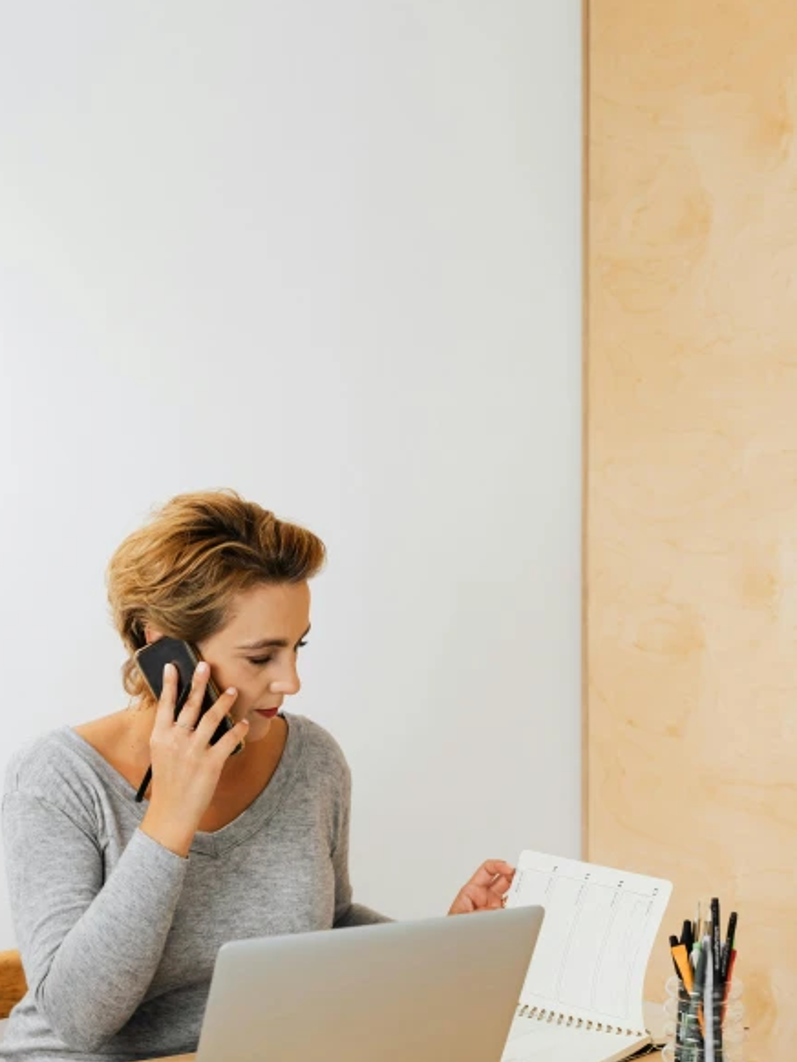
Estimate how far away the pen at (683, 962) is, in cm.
140.8
